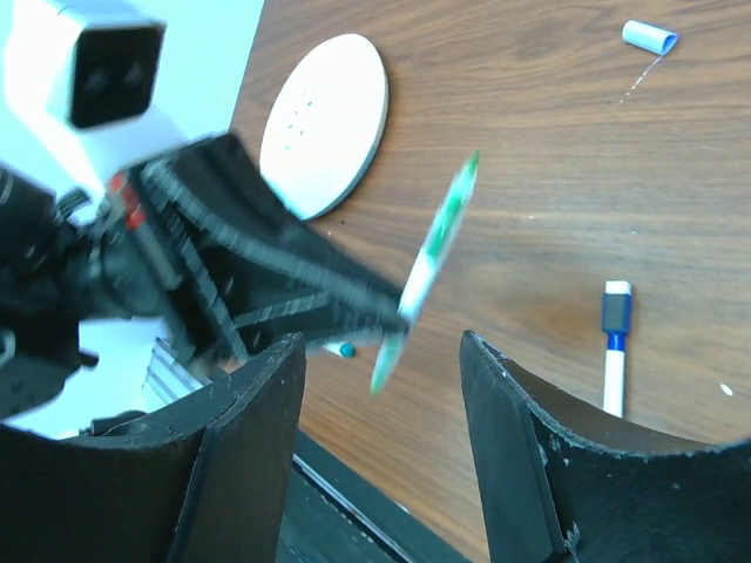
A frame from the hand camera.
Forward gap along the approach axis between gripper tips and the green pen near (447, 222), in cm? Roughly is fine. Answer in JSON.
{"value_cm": 5}
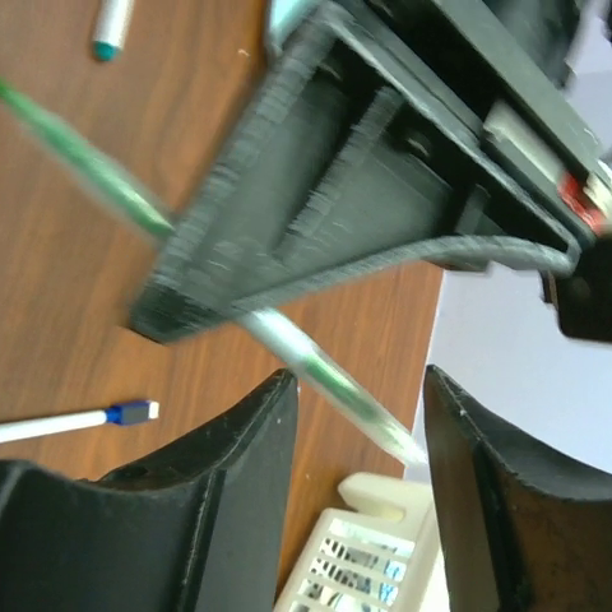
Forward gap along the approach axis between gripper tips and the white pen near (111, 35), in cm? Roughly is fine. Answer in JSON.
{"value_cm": 24}
